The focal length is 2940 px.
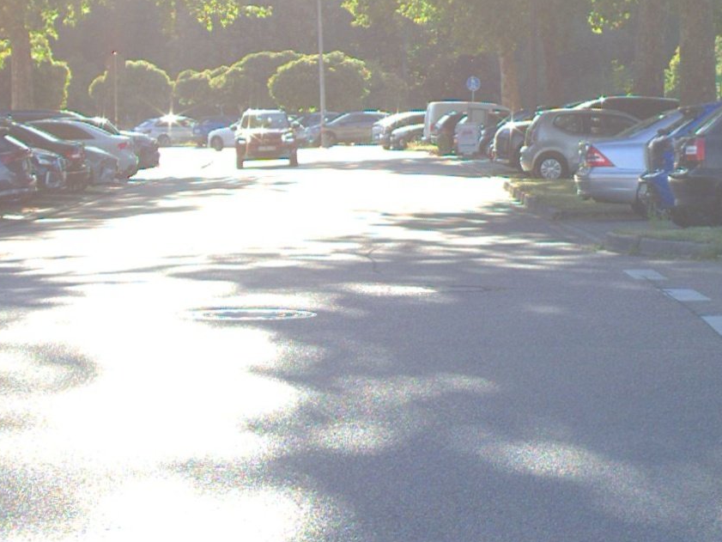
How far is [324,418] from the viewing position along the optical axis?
13328 millimetres

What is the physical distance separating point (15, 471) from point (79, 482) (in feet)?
1.17

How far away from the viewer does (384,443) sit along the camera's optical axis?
41.2 ft

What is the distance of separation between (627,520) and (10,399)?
434cm

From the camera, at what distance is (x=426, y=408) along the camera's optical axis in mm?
13716

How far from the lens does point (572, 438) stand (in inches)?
503

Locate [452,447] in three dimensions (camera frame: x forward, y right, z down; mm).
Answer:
(12413, 384, 741)

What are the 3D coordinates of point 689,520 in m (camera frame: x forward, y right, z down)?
(10.63, 1.19, 0.89)

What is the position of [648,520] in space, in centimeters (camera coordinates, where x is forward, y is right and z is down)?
(1061, 104, 89)

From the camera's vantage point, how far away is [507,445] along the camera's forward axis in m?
12.5

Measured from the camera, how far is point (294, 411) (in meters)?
13.6

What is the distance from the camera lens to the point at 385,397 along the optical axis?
46.3ft

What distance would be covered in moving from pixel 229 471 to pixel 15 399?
2440mm

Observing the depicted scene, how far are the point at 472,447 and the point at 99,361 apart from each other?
3.78 m

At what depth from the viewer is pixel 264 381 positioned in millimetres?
14773

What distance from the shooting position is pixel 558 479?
11.6 metres
